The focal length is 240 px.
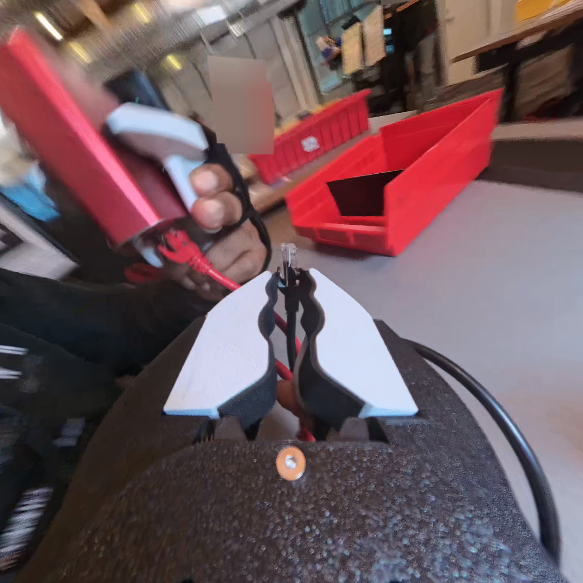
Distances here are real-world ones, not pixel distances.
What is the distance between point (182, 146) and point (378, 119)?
3.181ft

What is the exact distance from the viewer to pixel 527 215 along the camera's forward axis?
0.289m

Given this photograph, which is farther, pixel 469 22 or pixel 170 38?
pixel 170 38

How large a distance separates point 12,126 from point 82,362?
0.321 metres

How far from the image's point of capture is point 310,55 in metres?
4.068

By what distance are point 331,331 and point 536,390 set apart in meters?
0.178

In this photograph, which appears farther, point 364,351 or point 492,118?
point 492,118

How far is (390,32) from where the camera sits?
8.271ft

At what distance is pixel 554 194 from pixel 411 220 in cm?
16.4

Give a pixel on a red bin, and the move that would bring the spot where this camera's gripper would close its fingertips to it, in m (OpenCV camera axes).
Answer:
(419, 195), offset (0.166, -0.115, 0.172)

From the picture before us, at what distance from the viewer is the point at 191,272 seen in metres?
0.185

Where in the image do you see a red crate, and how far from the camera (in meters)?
(315, 138), 0.773 meters

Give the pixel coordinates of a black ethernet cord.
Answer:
(291, 318)

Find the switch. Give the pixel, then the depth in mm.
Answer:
[72,142], 83 mm

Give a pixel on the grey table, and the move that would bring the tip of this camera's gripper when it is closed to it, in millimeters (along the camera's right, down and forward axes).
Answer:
[473, 284], offset (187, 1, 107)

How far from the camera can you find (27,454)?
21.3 centimetres

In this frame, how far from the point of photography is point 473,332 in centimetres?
21.3

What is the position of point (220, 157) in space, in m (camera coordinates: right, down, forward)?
(-0.044, -0.083, 0.152)

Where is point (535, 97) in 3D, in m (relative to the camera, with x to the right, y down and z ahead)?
(2.384, -1.892, 2.387)

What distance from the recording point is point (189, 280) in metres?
0.198

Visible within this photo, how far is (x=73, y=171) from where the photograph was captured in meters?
0.087

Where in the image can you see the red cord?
(189,252)

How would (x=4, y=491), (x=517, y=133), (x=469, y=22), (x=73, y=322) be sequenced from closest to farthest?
(x=4, y=491), (x=73, y=322), (x=517, y=133), (x=469, y=22)
